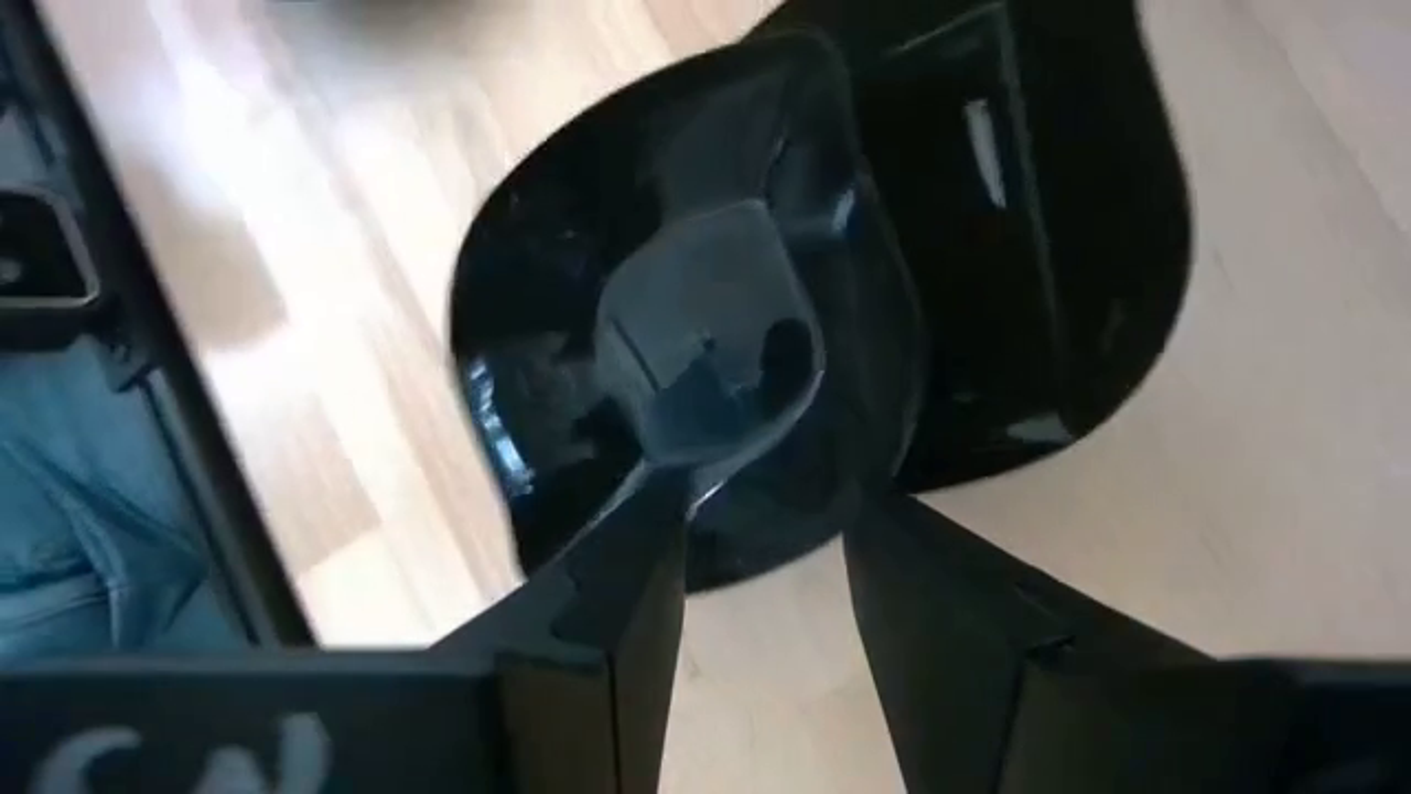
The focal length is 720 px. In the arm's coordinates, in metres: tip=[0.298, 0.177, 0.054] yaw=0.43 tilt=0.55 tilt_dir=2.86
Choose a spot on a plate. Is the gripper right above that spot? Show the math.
Plate: at (686, 420)
Going straight down, the gripper lands at: (782, 512)
Offset right in the image ≈ -0.015 m
Offset up in the image ≈ 0.015 m
Image right, in the arm's axes = (cos(yaw), sin(yaw)) = (cos(0.43), sin(0.43)) = (0.909, 0.417)
Image up, in the arm's axes = (-sin(yaw), cos(yaw)) = (-0.417, 0.909)
Move = offset right × image right + offset up × image up = -0.015 × (0.909, 0.417) + 0.015 × (-0.417, 0.909) = (-0.020, 0.007) m
Goal = tip + move = (0.298, 0.177) + (-0.020, 0.007) = (0.278, 0.184) m
Distance to move = √((-0.020)² + 0.007²) = 0.021 m
Lined up (within 0.02 m)? 0.021 ≥ 0.02, so no
